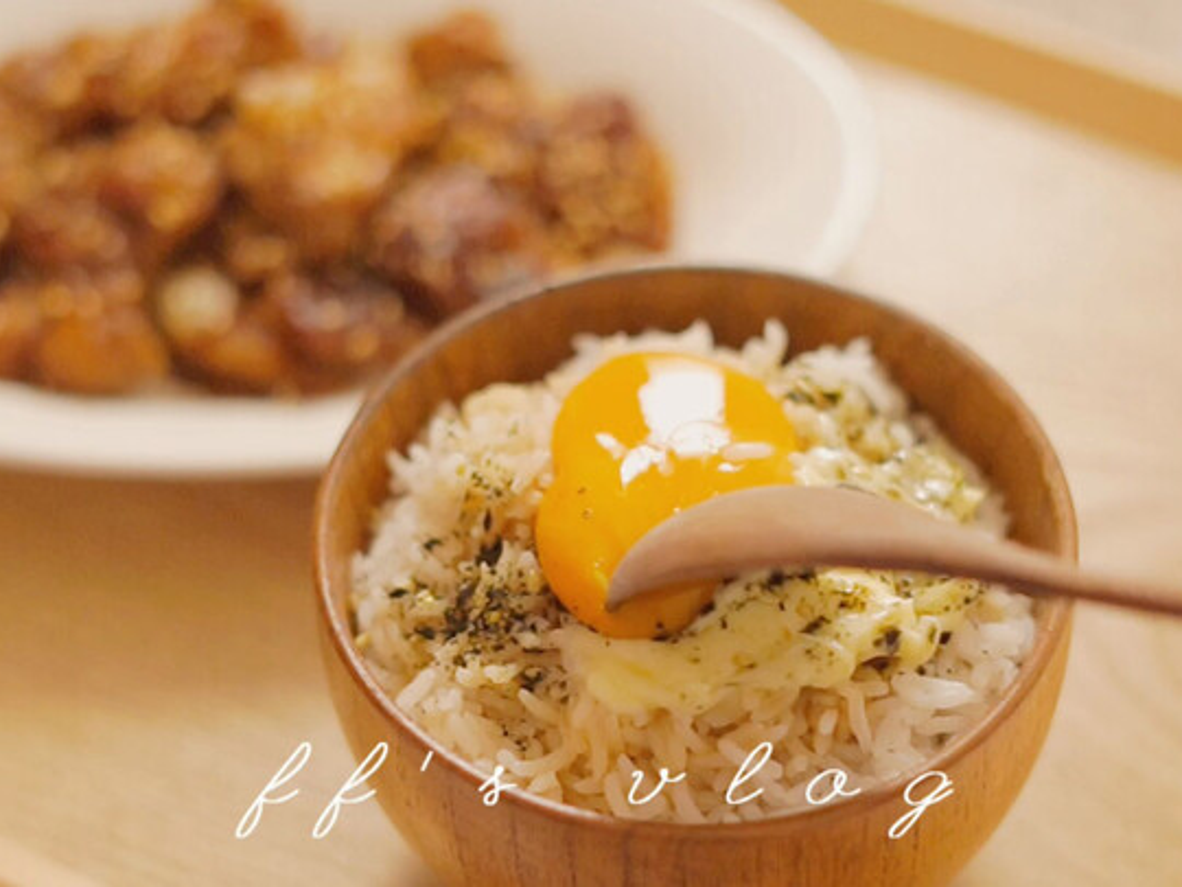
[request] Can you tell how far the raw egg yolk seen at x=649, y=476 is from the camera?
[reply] 35.6 cm.
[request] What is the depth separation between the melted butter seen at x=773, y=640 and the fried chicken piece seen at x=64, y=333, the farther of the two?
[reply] 14.2 cm.
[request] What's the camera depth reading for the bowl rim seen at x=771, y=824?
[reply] 32.4 cm.
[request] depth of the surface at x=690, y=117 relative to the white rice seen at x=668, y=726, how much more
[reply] 20.0 cm.
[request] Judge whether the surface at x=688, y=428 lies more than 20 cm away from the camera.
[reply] Yep.
